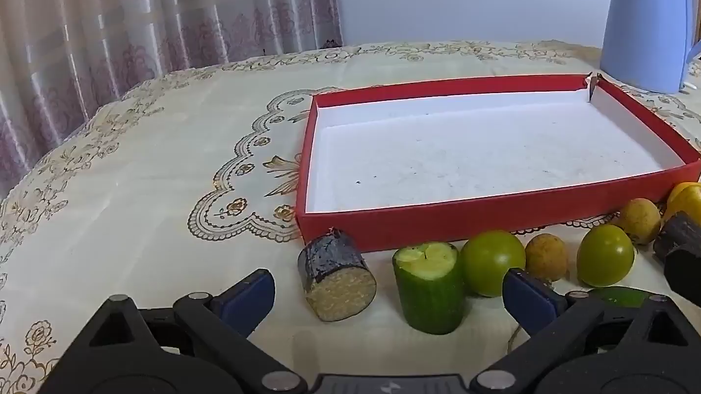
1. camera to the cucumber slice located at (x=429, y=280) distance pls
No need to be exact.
It's roughly 158 mm from the lens.
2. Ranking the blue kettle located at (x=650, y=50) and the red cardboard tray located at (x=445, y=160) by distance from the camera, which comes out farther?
Looks like the blue kettle.
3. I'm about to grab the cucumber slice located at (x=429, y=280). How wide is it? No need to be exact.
I'd put it at 30 mm.
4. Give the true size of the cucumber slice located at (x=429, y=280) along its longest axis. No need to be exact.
Roughly 45 mm at its longest.
